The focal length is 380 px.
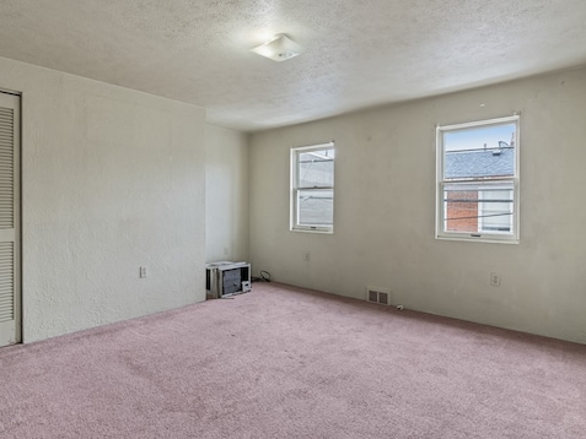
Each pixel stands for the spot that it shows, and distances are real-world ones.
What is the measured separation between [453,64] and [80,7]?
287 centimetres

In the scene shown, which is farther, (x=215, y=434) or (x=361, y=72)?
(x=361, y=72)

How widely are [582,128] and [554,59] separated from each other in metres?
0.67

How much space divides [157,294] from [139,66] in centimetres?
238

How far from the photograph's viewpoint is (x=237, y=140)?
5.91 metres

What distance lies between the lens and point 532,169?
3.67 metres

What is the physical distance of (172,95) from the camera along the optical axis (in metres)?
3.99

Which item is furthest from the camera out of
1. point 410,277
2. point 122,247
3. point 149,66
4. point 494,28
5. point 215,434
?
point 410,277

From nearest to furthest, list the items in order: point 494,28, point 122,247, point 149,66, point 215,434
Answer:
point 215,434
point 494,28
point 149,66
point 122,247

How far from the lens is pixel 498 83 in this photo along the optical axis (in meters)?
3.82

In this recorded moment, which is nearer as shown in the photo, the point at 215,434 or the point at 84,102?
the point at 215,434

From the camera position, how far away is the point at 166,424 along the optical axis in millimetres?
1981

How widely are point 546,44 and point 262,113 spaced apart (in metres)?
2.96

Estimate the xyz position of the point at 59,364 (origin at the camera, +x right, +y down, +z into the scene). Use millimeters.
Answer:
(-1715, 1067, 2642)

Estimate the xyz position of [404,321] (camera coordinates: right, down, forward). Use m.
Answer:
(1.13, 1.05, 3.97)

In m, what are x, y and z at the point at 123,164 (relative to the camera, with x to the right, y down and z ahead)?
(-1.76, -0.57, 3.74)

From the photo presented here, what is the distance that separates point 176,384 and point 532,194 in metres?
3.49

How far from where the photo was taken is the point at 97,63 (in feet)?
9.99

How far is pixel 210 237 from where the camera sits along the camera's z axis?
550 centimetres

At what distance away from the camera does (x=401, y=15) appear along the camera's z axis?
7.89 ft

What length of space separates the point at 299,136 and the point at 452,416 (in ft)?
13.5

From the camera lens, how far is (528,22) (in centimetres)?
254

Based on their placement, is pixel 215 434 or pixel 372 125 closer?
pixel 215 434
